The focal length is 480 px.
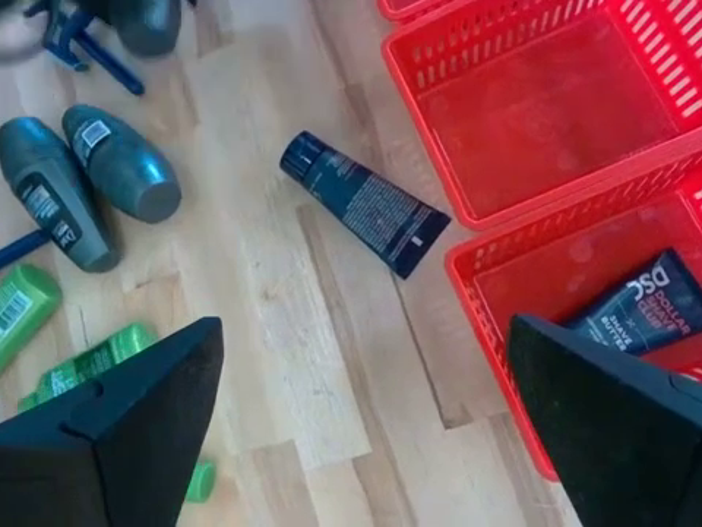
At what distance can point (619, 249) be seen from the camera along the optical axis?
0.268 meters

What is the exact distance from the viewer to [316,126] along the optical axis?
305mm

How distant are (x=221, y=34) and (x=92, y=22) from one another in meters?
0.105

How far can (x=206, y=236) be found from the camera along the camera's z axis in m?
0.308

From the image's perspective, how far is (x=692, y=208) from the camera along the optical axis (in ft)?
0.863

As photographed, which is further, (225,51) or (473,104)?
(225,51)

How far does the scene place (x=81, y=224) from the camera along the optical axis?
293 mm

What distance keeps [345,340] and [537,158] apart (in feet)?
0.508

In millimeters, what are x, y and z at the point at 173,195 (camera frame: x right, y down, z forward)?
(-111, -42, 290)

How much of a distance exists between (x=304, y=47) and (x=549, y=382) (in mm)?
284

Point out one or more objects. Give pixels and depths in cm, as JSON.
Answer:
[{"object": "dark packet", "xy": [641, 315], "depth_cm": 25.0}, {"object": "red baskets", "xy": [568, 147], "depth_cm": 28.0}]

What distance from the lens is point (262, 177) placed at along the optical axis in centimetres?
30.7

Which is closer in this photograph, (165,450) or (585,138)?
(165,450)

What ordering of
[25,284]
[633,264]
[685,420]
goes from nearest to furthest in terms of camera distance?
[685,420]
[633,264]
[25,284]

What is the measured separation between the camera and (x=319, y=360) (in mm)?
287

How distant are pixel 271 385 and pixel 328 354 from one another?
40 mm

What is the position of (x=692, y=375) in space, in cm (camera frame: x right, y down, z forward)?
(17.4, 5.7, 24.8)

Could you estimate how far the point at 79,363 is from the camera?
285mm
